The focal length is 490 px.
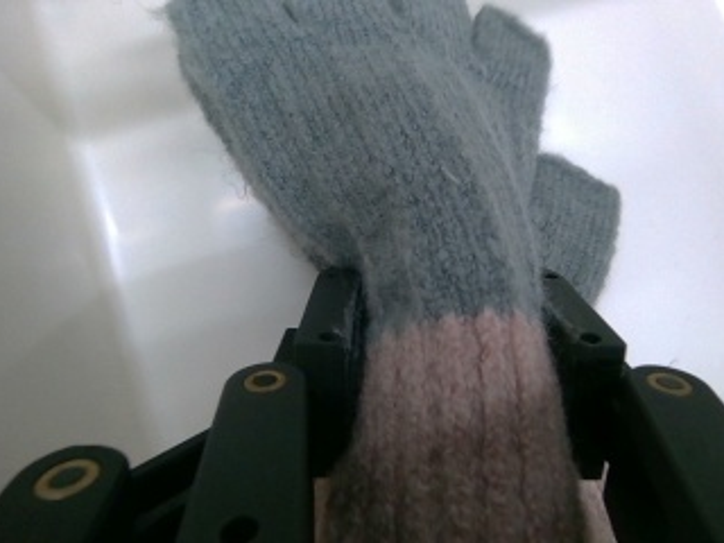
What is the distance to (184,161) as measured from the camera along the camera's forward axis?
5.92 inches

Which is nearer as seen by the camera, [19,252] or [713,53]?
[19,252]

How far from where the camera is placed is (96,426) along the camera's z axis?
0.135m

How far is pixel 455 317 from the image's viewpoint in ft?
0.246

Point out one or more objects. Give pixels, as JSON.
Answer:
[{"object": "glove", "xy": [401, 148]}]

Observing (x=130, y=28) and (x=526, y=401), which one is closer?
(x=526, y=401)

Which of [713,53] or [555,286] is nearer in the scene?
[555,286]

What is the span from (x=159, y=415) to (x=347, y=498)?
0.296 feet

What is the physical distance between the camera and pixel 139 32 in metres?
0.155

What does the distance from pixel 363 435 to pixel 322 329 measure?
17 mm

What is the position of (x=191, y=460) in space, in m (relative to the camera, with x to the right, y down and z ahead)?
(-0.023, 0.026, 0.068)

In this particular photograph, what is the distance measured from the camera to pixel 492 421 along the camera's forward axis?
0.068m

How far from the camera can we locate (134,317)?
0.478 feet

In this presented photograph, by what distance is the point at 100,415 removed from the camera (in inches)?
5.39

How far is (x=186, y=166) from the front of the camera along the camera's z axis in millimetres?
150

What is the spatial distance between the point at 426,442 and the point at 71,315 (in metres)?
0.111

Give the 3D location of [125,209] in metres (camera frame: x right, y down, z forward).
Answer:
(-0.069, -0.018, 0.149)

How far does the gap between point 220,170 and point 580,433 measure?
0.397ft
